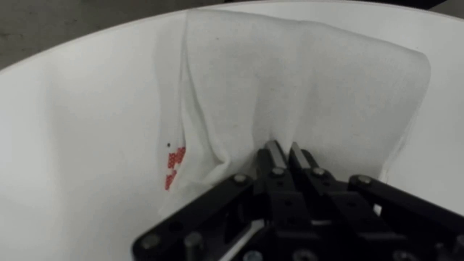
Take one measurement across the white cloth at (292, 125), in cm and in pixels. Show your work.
Actual span: about 13.6 cm
Edges: (181, 110), (403, 140)
Span in pixels = sqrt((403 - 181)^2 + (140 - 110)^2) = 224 px
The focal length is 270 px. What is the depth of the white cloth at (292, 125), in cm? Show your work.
Distance = focal length * actual span / span in pixels = 270 * 13.6 / 224 = 16.4 cm
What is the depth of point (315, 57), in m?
0.153
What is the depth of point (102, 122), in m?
0.174
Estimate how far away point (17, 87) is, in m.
0.168
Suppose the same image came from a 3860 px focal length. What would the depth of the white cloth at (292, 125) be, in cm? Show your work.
Distance = focal length * actual span / span in pixels = 3860 * 13.6 / 224 = 234.4 cm
